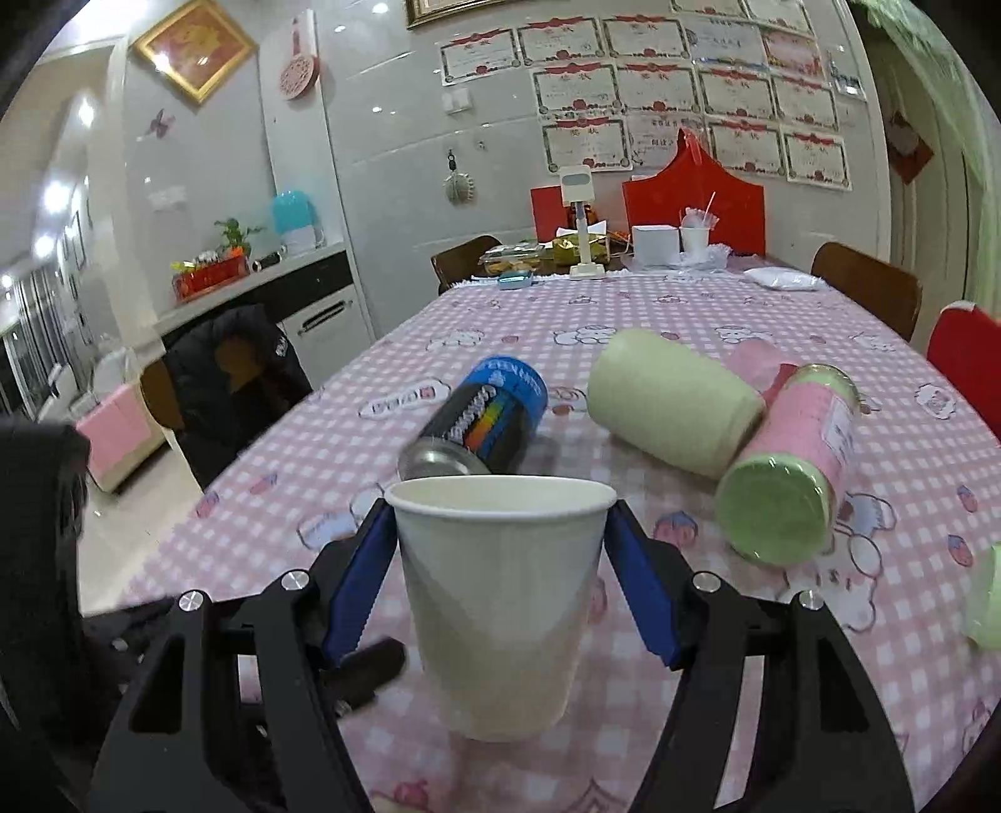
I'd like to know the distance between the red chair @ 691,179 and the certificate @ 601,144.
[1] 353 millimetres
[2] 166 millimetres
1
